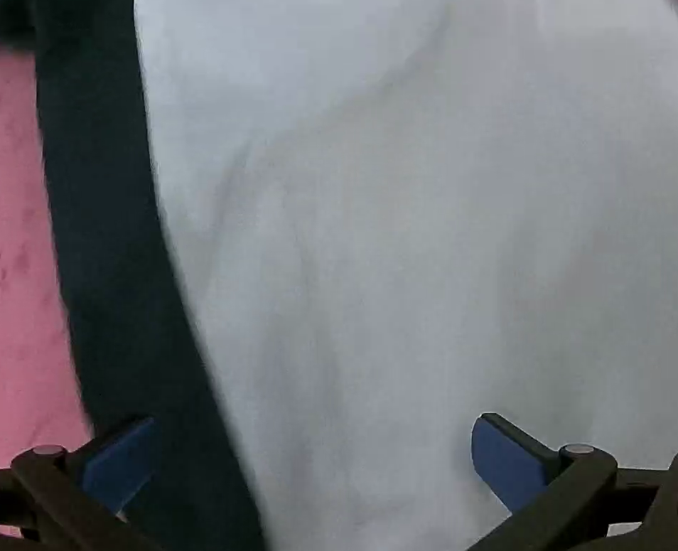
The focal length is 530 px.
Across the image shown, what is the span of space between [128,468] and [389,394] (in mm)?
101

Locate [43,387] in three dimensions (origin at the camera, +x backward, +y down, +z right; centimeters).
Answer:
(-17.0, 4.0, -10.8)

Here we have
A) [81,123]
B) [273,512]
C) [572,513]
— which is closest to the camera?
[572,513]

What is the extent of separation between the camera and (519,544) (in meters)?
0.06

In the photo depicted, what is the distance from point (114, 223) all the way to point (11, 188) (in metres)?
0.06

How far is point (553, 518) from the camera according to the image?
0.224 feet

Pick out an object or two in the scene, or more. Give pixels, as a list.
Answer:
- pale grey-white panel [448,174]

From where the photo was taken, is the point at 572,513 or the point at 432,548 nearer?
the point at 572,513

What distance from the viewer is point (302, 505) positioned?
0.17 m

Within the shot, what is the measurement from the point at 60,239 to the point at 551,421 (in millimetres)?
208

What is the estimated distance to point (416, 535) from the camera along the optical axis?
0.553 ft

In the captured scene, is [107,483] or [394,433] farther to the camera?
[394,433]

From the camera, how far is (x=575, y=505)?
0.07 m

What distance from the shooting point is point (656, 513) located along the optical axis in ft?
0.21

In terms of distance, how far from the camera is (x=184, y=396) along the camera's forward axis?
6.95 inches

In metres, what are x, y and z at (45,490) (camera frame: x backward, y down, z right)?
(-0.073, 0.036, -0.049)

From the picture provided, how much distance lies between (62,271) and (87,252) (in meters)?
0.01

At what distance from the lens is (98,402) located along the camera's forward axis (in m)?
0.17
